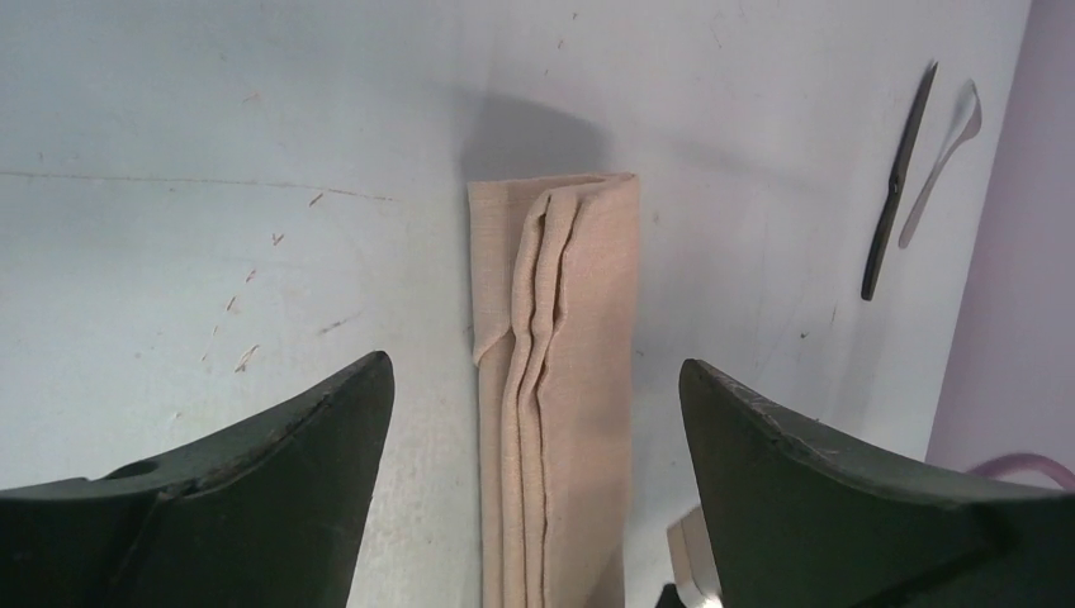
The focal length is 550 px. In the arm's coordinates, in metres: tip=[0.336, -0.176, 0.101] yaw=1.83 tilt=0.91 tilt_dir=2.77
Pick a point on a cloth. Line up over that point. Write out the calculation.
Cloth: pixel (554, 224)
Going straight down, the gripper lands at: (399, 315)
Gap right in the picture ≈ 0.052 m
Gap up in the picture ≈ 0.036 m
Picture right, in the arm's axes = (cos(yaw), sin(yaw)) = (cos(1.83), sin(1.83)) = (-0.256, 0.967)
Picture up, in the arm's axes = (-sin(yaw), cos(yaw)) = (-0.967, -0.256)
Move = gap right × picture right + gap up × picture up = 0.052 × (-0.256, 0.967) + 0.036 × (-0.967, -0.256) = (-0.048, 0.041) m
Goal = tip + move = (0.336, -0.176) + (-0.048, 0.041) = (0.288, -0.135) m
Length of the move = √((-0.048)² + 0.041²) = 0.063 m
Lined up already (within 0.02 m)? 0.063 ≥ 0.02, so no
